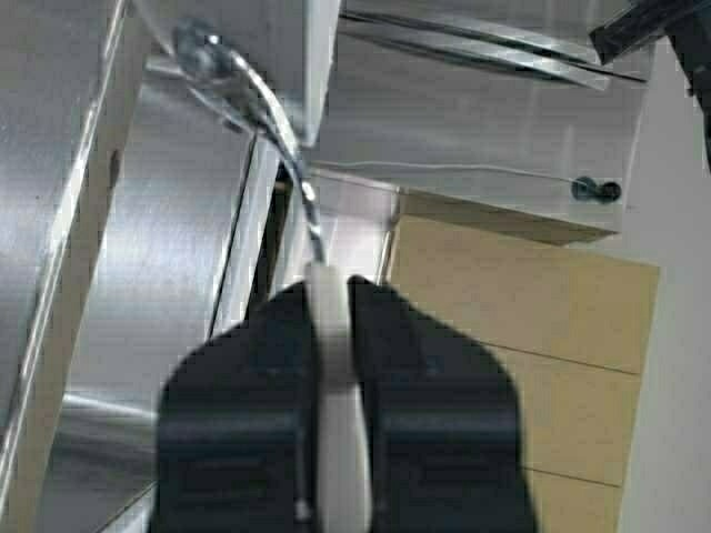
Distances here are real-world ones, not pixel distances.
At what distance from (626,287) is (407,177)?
33.09 inches

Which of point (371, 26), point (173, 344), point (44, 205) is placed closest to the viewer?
point (44, 205)

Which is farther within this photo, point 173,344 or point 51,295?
point 173,344

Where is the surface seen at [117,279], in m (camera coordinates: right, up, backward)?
(-0.237, 0.010, -0.732)

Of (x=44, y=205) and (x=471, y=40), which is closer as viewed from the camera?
(x=44, y=205)

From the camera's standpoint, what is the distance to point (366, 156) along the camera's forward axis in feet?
6.276

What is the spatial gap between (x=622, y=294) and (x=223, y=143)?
71.94 inches

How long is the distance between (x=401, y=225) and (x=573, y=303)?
0.584 metres

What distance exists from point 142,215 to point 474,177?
132.2 centimetres

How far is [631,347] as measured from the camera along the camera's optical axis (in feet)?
7.487

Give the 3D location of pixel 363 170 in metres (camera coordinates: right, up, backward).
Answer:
(0.019, 0.310, -1.915)

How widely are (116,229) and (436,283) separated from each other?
1611 mm

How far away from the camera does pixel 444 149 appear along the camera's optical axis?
75.66 inches

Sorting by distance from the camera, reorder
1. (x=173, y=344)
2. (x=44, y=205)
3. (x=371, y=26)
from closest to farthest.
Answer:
(x=44, y=205)
(x=173, y=344)
(x=371, y=26)

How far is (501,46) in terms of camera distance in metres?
1.894

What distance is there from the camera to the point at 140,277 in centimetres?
73.4

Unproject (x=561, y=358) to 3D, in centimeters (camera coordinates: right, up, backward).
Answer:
(63.2, -21.1, -228.0)

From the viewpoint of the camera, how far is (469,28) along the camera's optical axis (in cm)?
187.4

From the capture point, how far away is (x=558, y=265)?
228.1cm

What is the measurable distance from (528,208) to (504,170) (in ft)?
0.382

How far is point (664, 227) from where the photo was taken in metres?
2.557

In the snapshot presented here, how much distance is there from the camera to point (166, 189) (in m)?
0.732

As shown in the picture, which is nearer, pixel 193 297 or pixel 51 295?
pixel 51 295
